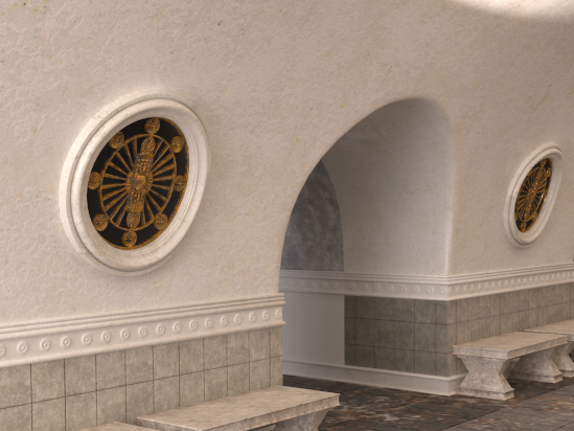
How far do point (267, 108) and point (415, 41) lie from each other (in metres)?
1.49

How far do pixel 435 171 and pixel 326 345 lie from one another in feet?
8.05

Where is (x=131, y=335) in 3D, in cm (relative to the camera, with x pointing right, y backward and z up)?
(-104, -613, -80)

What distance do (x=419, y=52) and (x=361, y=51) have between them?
739mm

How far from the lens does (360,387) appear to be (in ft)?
32.6

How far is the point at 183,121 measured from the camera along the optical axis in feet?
19.7

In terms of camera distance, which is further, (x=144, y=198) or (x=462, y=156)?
(x=462, y=156)

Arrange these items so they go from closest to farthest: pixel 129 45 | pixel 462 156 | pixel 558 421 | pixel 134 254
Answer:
1. pixel 129 45
2. pixel 134 254
3. pixel 558 421
4. pixel 462 156

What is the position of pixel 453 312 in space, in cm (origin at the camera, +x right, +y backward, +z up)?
(171, -956, -100)

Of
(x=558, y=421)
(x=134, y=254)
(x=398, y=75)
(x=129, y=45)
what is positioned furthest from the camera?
(x=558, y=421)

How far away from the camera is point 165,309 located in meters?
6.37

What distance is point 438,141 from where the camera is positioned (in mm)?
8966

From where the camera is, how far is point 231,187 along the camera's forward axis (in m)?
6.73

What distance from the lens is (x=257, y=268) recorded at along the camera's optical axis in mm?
7137

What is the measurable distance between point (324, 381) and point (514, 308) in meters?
2.36

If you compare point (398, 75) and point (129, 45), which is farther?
point (398, 75)

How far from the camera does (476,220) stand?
32.2ft

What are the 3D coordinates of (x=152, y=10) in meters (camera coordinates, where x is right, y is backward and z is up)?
(-0.78, -5.41, 1.18)

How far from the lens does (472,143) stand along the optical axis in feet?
30.1

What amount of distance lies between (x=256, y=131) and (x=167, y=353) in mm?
1708

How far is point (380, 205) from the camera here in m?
9.90

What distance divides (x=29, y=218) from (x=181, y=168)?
4.36 ft

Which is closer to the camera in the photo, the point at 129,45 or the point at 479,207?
the point at 129,45
